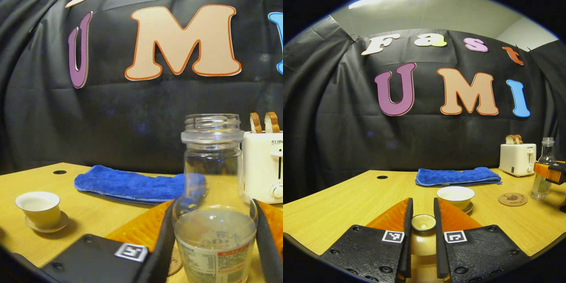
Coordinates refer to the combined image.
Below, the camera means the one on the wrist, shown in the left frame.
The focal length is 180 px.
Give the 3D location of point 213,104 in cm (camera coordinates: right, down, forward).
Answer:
(22.9, -13.7, 52.6)

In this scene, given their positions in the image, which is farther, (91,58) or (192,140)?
(91,58)

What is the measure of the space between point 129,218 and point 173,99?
432 millimetres

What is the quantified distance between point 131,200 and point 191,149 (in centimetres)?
36.1

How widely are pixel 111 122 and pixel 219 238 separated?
630mm

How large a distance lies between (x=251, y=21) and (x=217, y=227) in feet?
2.336

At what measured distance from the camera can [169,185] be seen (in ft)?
1.438

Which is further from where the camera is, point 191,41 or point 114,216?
point 191,41

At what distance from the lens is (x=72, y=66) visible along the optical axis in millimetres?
661

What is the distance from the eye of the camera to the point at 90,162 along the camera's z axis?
2.489 feet

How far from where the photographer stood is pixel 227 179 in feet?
0.317

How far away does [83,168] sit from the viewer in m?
0.741

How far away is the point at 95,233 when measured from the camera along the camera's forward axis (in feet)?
0.959

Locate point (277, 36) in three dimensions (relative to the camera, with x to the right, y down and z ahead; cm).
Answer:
(43.7, -43.7, 38.4)

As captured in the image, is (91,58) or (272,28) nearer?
(272,28)

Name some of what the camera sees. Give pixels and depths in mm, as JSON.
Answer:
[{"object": "white toaster", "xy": [274, 165], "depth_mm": 278}]

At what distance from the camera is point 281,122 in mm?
443

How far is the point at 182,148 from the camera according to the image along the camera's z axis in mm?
605
